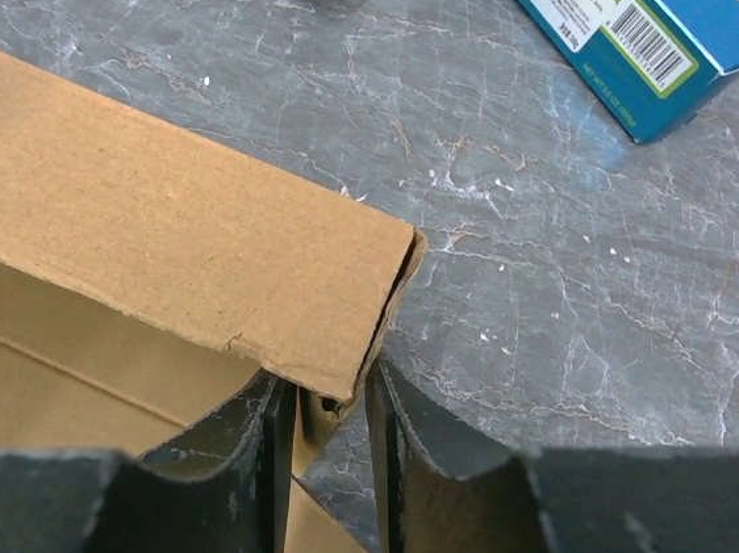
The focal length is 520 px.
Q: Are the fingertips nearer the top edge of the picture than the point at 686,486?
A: Yes.
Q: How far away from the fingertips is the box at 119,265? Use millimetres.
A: Approximately 66 mm.
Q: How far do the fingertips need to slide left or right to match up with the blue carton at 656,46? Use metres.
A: 0.144 m to the right.
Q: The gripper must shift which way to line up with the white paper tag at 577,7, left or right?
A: Right.
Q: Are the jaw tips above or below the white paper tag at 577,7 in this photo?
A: Below.
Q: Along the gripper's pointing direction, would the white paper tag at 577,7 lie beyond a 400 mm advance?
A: No.
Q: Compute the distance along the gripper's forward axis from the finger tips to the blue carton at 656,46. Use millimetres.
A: Approximately 144 mm.
